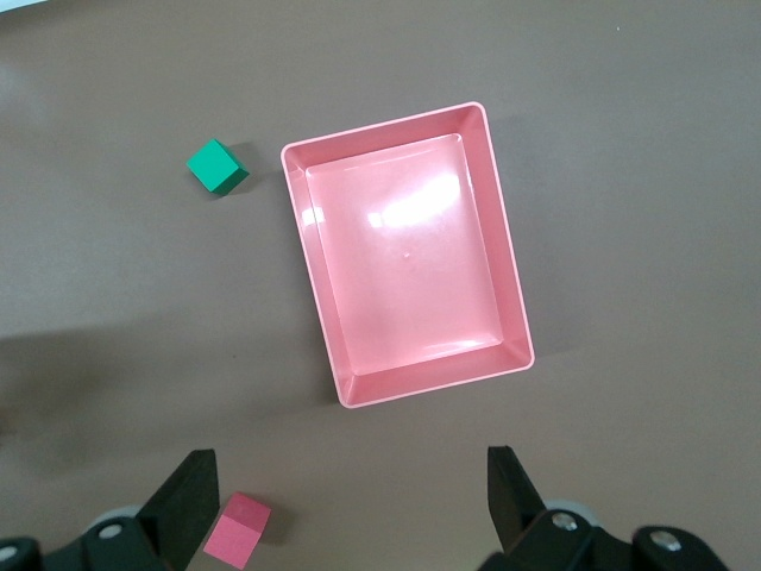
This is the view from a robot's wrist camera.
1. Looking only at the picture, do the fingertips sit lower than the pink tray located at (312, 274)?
yes
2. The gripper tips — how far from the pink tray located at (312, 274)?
39.8 cm
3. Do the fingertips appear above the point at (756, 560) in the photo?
yes
